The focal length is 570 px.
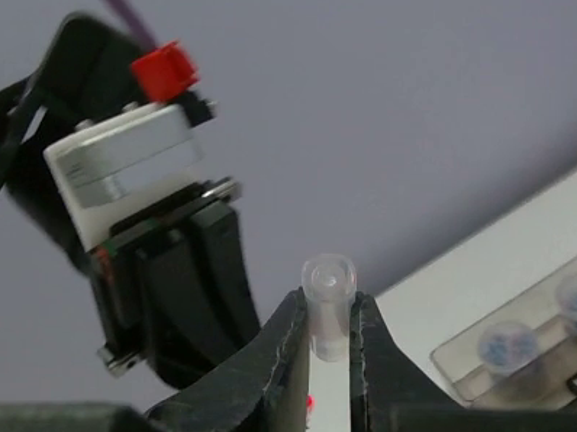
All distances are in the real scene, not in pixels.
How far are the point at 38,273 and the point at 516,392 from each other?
52.2 centimetres

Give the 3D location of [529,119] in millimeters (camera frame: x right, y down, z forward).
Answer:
(335, -134, 763)

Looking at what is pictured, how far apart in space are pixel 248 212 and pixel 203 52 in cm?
19.2

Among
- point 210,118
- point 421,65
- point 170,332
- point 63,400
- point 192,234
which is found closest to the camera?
point 210,118

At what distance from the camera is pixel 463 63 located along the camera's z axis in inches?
27.58

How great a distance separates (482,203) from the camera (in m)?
0.80

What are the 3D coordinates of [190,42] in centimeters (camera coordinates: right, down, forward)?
(-9.8, -17.7, 60.3)

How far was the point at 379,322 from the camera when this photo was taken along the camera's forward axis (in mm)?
116

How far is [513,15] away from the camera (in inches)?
27.34

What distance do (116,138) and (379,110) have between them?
517 mm

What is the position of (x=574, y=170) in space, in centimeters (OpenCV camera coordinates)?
(41.3, -6.7, 78.3)

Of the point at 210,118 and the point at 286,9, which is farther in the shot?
the point at 286,9

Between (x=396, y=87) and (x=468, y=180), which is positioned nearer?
(x=396, y=87)

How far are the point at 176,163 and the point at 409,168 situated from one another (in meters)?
0.55

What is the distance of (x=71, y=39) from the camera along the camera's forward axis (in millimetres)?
297

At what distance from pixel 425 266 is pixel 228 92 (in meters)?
0.35

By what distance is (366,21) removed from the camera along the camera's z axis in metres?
0.65

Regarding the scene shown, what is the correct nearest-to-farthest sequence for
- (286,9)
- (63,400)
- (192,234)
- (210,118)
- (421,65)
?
(210,118)
(192,234)
(286,9)
(421,65)
(63,400)

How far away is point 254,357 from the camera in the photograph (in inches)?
3.89

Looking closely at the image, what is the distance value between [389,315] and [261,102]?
0.31m

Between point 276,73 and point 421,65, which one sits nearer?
point 276,73

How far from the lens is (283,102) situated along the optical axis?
657 mm

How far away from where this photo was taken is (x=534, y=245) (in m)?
0.69
